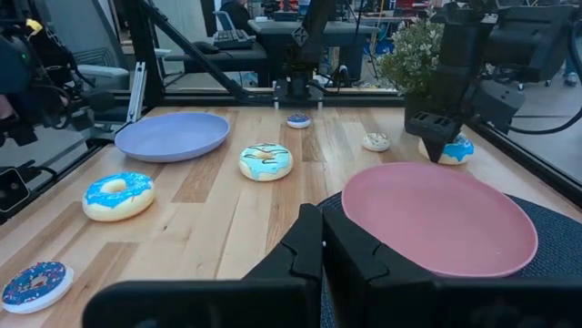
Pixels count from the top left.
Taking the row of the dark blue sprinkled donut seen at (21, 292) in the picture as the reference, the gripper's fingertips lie above it.
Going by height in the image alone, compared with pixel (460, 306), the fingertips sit higher.
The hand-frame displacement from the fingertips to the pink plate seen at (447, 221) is 17 centimeters to the right, 12 centimeters down and 20 centimeters forward.
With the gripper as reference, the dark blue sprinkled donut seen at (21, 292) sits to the left.
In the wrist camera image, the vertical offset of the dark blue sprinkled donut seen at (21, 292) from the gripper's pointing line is 13 centimeters down.
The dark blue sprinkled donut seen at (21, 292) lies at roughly 24 centimeters from the camera.
